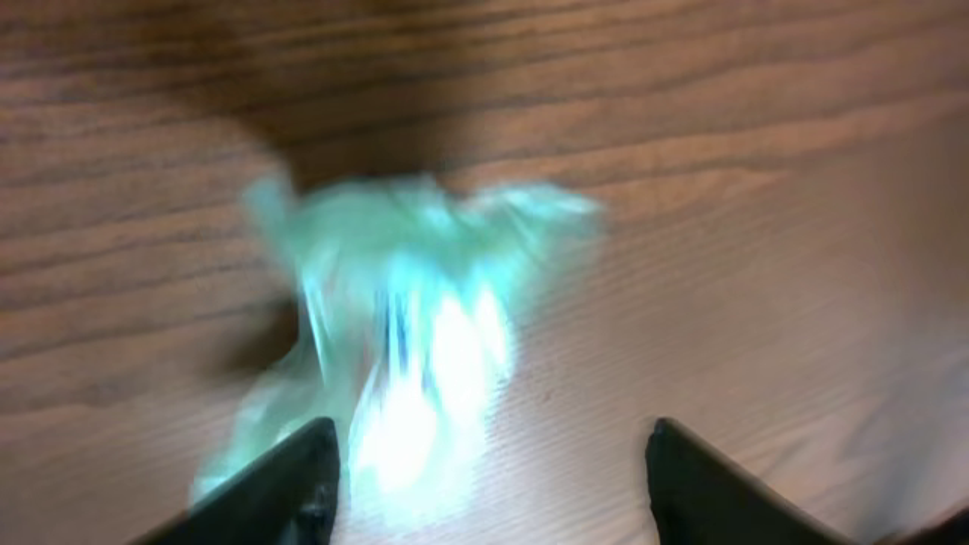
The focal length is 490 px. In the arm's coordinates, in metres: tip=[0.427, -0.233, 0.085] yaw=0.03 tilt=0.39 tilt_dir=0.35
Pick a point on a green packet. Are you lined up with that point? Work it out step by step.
Green packet: at (426, 267)
Going straight down, the gripper lands at: (393, 291)
Gap right in the picture ≈ 0.012 m
Gap up in the picture ≈ 0.008 m
Picture right, in the arm's axes = (cos(yaw), sin(yaw)) = (cos(0.03), sin(0.03)) = (1.000, 0.030)
Picture up, in the arm's axes = (-sin(yaw), cos(yaw)) = (-0.030, 1.000)
Move = gap right * picture right + gap up * picture up = 0.012 * (1.000, 0.030) + 0.008 * (-0.030, 1.000) = (0.012, 0.008) m
Goal = tip + move = (0.427, -0.233) + (0.012, 0.008) = (0.439, -0.225) m
Distance to move = sqrt(0.012^2 + 0.008^2) = 0.014 m
Lined up (within 0.02 m)? 0.014 < 0.02, so yes
